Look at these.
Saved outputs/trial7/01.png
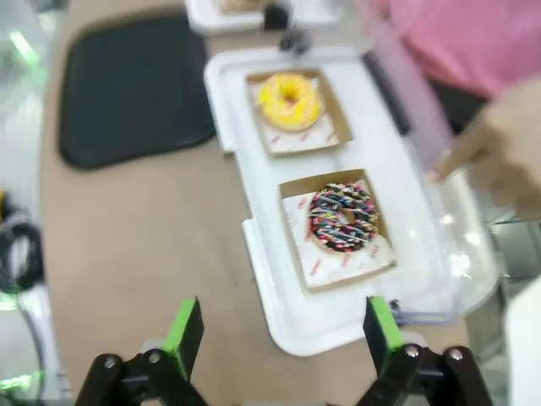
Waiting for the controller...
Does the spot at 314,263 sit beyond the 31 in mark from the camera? nope
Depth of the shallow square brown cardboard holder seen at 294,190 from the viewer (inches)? I'd estimate 15.9 in.
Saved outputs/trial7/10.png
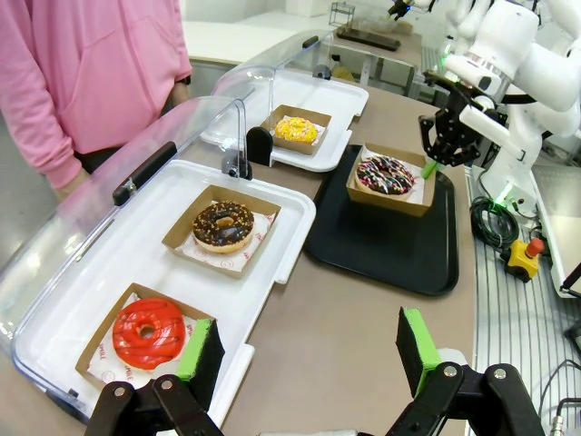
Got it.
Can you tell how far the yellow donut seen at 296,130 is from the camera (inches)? It's roughly 26.9 in from the lens.
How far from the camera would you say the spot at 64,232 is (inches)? 10.1 in, roughly.
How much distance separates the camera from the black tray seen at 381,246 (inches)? It's about 20.7 in away.
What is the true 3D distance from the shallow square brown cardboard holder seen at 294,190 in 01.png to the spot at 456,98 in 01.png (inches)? Somewhere around 16.2 in.
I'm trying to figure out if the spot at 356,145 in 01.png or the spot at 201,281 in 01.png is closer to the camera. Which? The spot at 201,281 in 01.png is nearer.
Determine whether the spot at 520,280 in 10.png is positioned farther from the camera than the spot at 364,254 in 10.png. yep
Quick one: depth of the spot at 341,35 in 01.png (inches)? It's roughly 20.3 in from the lens.
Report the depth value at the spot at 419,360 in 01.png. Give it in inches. Somewhere near 3.3 in.
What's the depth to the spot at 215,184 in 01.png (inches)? 16.1 in, roughly.
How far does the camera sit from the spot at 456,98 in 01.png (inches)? Somewhere near 20.0 in.
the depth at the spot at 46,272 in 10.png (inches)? Maybe 8.9 in.
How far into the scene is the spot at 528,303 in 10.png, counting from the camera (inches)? Roughly 24.7 in.
